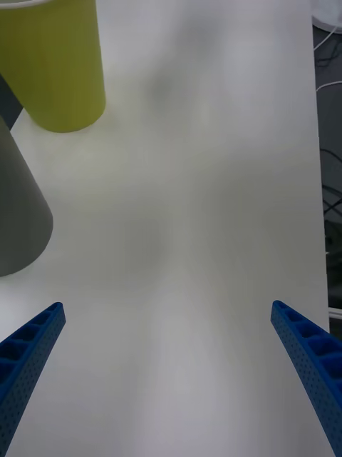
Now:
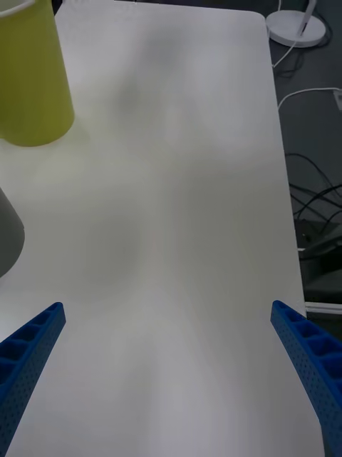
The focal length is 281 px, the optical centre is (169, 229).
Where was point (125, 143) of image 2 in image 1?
[156, 135]
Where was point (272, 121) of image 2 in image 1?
[312, 121]
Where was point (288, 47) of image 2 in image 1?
[328, 32]
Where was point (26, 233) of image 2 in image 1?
[54, 222]
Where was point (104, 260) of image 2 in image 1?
[130, 256]
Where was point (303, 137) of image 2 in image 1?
[334, 133]
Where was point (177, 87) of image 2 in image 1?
[214, 77]
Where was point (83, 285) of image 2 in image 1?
[108, 280]
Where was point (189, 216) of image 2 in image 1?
[218, 216]
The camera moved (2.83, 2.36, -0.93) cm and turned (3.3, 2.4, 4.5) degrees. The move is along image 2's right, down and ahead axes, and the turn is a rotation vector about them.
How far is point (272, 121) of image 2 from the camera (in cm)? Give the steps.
Match in image 1: (312, 121)
Lens distortion: small
Without the rotation = (312, 121) rotated by (-3.3, -2.4, -4.5) degrees = (287, 131)
Disparity in x = 287 − 272 = 15 px
Pixels from centre = 287 − 169 = 118 px
Depth = (focal length × move right − pixels from centre × move ahead) / disparity = (281 × 2.83 − 118 × (-0.93)) / 15 = (795.23 − (-109.74)) / 15 = 904.97 / 15 = 60.3 cm
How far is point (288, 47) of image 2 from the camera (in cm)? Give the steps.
Match in image 1: (328, 32)
Lens distortion: small
Without the rotation = (328, 32) rotated by (-3.3, -2.4, -4.5) degrees = (293, 48)
Disparity in x = 293 − 288 = 5 px, too small to triangulate
Depth ≈ 210.7 cm
